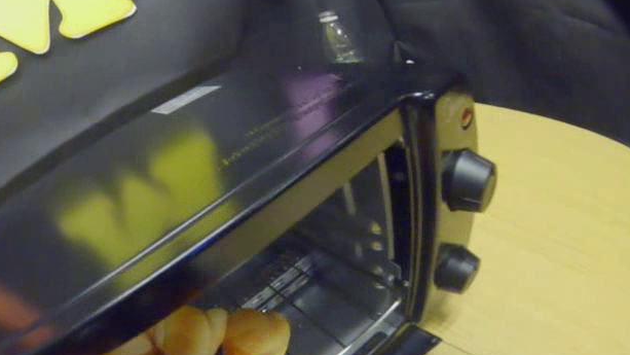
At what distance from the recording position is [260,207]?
0.09 meters

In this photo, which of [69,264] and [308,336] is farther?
[308,336]

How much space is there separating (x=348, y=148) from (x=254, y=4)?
0.68m

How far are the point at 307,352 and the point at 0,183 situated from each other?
52.5cm

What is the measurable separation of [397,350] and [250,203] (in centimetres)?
18.9

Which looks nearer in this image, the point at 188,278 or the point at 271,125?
the point at 188,278

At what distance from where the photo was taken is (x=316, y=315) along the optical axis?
219mm

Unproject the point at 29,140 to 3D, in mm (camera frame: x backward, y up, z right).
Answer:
(-372, 88, -434)

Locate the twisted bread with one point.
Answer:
[197,336]

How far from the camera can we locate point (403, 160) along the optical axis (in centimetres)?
14.7

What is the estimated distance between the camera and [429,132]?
131mm

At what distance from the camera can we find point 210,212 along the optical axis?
0.292ft

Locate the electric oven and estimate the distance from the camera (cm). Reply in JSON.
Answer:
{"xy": [187, 254], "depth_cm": 7.6}

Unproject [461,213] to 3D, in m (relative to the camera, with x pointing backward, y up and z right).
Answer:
(-0.188, -0.020, 0.094)

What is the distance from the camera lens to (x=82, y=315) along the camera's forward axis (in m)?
0.06

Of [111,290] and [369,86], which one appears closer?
[111,290]

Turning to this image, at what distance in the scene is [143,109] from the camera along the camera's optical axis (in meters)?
0.50

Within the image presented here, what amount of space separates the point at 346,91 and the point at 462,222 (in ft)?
0.39

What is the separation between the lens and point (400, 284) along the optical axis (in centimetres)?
19.8
